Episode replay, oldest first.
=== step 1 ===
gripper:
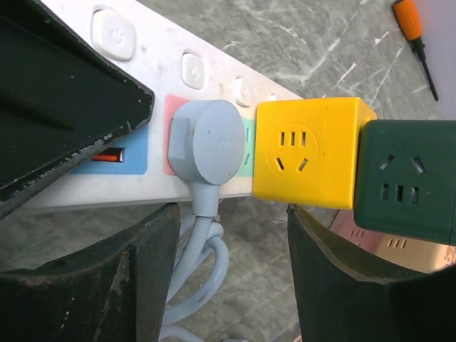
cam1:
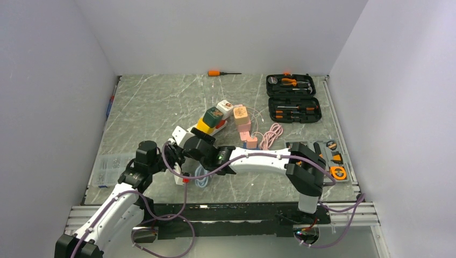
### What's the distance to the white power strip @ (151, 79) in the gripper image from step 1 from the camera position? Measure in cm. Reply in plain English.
Relative to the camera, the white power strip @ (151, 79) in the gripper image from step 1 sits at a depth of 12.3 cm.

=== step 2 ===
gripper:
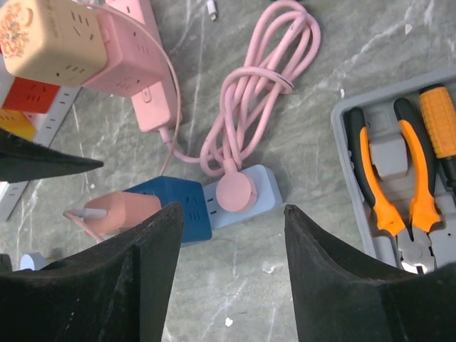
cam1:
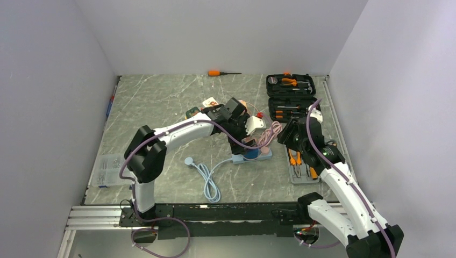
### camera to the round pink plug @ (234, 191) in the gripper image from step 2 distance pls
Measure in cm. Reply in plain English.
The camera is separated from the round pink plug @ (234, 191) in the gripper image from step 2 by 27.9 cm.

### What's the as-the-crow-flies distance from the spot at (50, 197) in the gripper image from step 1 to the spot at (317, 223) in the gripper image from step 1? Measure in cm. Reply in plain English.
The 3D distance between the spot at (50, 197) in the gripper image from step 1 and the spot at (317, 223) in the gripper image from step 1 comes to 8.9 cm.

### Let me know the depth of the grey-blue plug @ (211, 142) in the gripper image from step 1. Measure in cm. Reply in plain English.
From the look of it, the grey-blue plug @ (211, 142) in the gripper image from step 1 is 13.1 cm from the camera.

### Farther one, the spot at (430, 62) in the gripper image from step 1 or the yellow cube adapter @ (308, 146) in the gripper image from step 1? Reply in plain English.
Of the pair the spot at (430, 62) in the gripper image from step 1 and the yellow cube adapter @ (308, 146) in the gripper image from step 1, the one farther out is the spot at (430, 62) in the gripper image from step 1.

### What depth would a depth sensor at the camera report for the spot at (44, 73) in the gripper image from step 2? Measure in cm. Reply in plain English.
The distance from the camera to the spot at (44, 73) in the gripper image from step 2 is 26.4 cm.

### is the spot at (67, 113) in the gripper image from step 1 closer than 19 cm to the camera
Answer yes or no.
yes

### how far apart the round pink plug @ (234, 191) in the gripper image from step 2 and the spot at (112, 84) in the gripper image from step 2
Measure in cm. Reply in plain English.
Taking depth into account, the round pink plug @ (234, 191) in the gripper image from step 2 and the spot at (112, 84) in the gripper image from step 2 are 16.3 cm apart.

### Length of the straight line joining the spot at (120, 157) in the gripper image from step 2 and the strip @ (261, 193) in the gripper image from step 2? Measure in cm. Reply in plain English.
Straight-line distance, the spot at (120, 157) in the gripper image from step 2 to the strip @ (261, 193) in the gripper image from step 2: 20.5 cm.

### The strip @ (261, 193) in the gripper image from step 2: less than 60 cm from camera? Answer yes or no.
yes

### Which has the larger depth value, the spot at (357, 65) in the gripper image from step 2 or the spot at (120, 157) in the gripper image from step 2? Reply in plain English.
Looking at the spot at (357, 65) in the gripper image from step 2 and the spot at (120, 157) in the gripper image from step 2, the one further back is the spot at (120, 157) in the gripper image from step 2.

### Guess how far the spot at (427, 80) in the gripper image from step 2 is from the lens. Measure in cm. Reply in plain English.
The distance from the camera to the spot at (427, 80) in the gripper image from step 2 is 22.9 cm.

